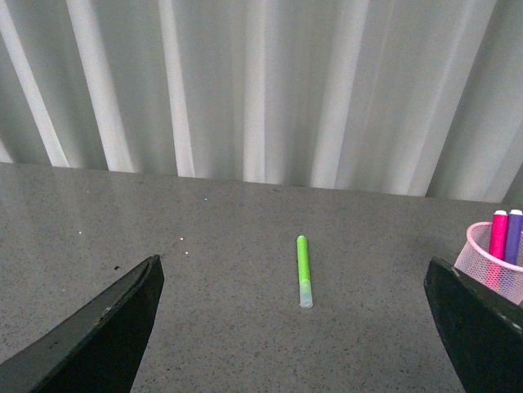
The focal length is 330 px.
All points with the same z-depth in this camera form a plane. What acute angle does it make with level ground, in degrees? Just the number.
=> 60
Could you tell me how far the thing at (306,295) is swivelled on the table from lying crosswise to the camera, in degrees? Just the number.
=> 87
